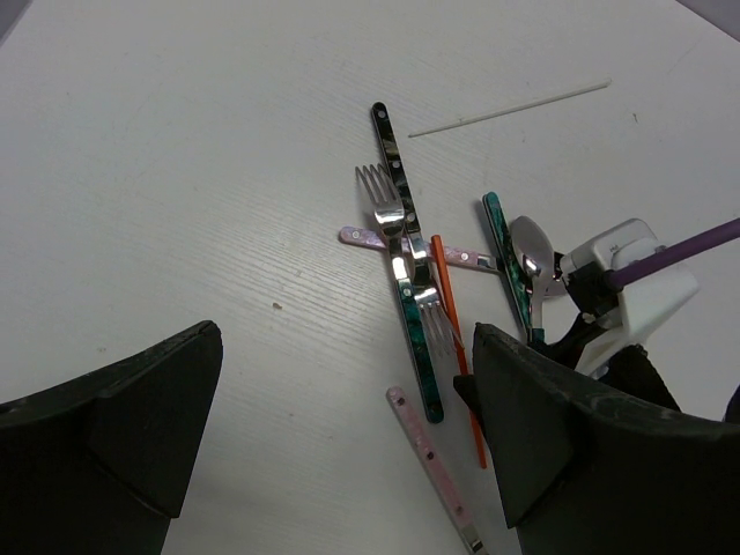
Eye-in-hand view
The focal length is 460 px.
Work out how far the gripper fingertips are from the orange stick.
Options: 56 mm | 113 mm | 225 mm | 449 mm
225 mm

How much do the fingers need to go left or right to get in line with the spoon?
Options: 147 mm to the right | 147 mm to the left
147 mm to the right

Robot, how far are your fingertips from the pale thin strip at column 605, row 83?
Options: 235 mm | 448 mm | 123 mm | 856 mm
448 mm

